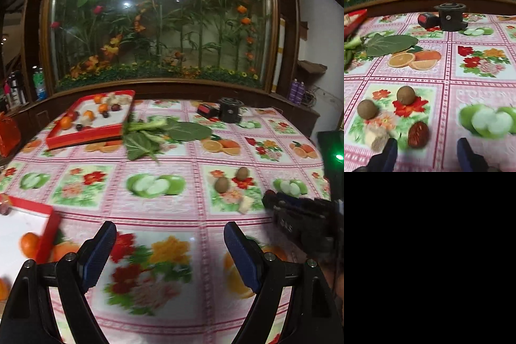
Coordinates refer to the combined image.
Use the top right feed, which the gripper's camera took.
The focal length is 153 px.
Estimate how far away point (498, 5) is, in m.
0.833
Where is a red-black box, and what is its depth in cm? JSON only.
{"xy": [427, 21], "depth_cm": 33.1}
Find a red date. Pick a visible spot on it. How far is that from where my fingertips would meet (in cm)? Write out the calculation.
Where the fingertips would meet: at (427, 146), depth ≈ 12.9 cm
Red date: at (418, 134), depth ≈ 13.9 cm
Forward = object depth - fingertip depth = 13.9 - 12.9 = 1.0 cm
Right of the fingertips ≈ -0.9 cm
Down from the fingertips ≈ -0.8 cm
Straight-line distance = sqrt(forward^2 + right^2 + down^2) = sqrt(1.0^2 + (-0.9)^2 + (-0.8)^2) = 1.6 cm
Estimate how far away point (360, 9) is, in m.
0.940
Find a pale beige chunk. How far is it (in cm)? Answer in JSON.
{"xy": [376, 136], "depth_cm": 13.2}
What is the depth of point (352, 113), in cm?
17.9
